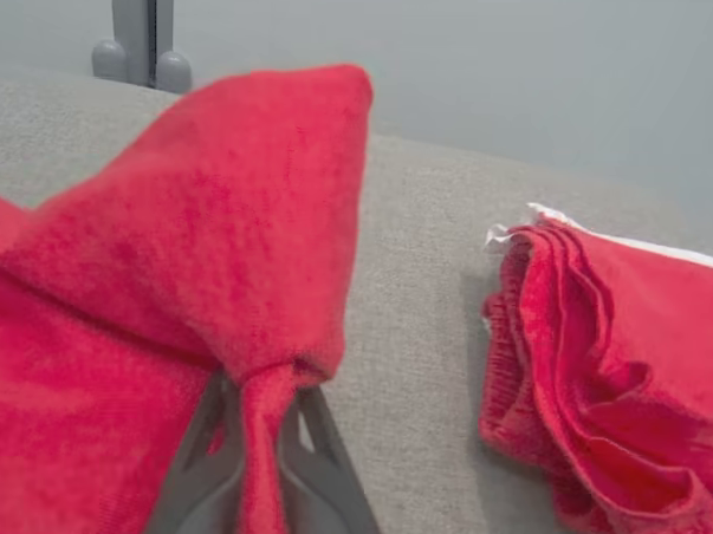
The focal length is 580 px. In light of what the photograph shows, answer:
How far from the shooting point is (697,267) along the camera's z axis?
0.274 meters

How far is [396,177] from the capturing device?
0.340m

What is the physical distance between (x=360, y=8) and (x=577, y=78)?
23.8 centimetres

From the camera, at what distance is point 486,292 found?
10.99 inches

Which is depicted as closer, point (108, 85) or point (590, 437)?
point (590, 437)

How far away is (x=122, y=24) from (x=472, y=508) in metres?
0.634

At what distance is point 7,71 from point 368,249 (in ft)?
0.806

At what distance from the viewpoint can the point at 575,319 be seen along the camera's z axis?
0.204 metres

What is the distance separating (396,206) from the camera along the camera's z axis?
0.316 m

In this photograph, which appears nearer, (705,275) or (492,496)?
(492,496)

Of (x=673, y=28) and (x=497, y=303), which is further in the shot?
(x=673, y=28)

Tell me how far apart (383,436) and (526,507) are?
52mm

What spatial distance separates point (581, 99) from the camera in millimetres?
687

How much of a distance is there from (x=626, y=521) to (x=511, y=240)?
0.119m

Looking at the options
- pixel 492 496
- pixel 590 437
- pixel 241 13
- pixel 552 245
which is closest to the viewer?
pixel 590 437

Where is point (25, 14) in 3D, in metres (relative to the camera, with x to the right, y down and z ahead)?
(-0.369, -0.284, 0.616)

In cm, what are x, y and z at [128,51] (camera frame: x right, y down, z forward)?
(-26.3, -24.8, 65.3)

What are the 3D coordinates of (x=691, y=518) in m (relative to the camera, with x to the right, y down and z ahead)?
(0.080, 0.061, 0.151)

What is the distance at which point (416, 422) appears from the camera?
0.214 m

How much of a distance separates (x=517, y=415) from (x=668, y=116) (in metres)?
0.609

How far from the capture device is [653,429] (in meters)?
0.173

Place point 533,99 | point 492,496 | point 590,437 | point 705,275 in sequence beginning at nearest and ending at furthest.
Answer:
1. point 590,437
2. point 492,496
3. point 705,275
4. point 533,99

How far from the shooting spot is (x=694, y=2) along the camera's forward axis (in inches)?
24.57
